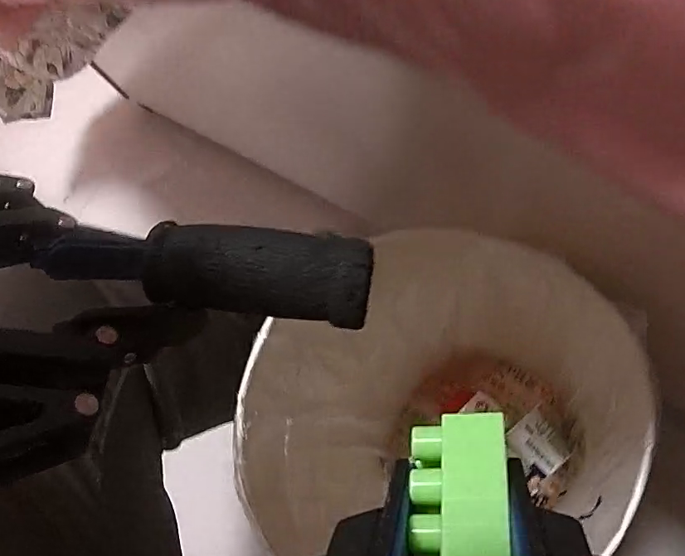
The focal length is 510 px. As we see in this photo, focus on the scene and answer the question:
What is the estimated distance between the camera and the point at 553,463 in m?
0.424

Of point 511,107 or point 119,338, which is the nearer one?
point 511,107

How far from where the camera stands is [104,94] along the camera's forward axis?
41.58 inches

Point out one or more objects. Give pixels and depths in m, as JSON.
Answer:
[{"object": "green toy brick", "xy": [461, 516], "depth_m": 0.090}]

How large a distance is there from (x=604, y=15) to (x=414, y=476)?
0.319ft

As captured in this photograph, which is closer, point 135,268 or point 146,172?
point 135,268

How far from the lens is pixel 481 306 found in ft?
1.171

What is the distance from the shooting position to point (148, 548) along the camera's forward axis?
248 millimetres

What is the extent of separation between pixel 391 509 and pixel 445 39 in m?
0.097

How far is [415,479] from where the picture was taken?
0.332ft

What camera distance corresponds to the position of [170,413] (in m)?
0.300

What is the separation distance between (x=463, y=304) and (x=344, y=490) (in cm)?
17.8

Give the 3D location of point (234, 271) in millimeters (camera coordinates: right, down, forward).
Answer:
(-37, -3, 171)

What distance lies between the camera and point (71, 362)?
0.421 feet

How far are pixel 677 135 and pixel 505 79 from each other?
0.037 m

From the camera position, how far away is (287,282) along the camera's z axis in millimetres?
169

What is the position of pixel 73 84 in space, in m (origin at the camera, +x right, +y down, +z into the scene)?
(-0.741, -0.530, 1.161)

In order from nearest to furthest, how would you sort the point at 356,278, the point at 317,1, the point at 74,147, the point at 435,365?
the point at 317,1 < the point at 356,278 < the point at 435,365 < the point at 74,147
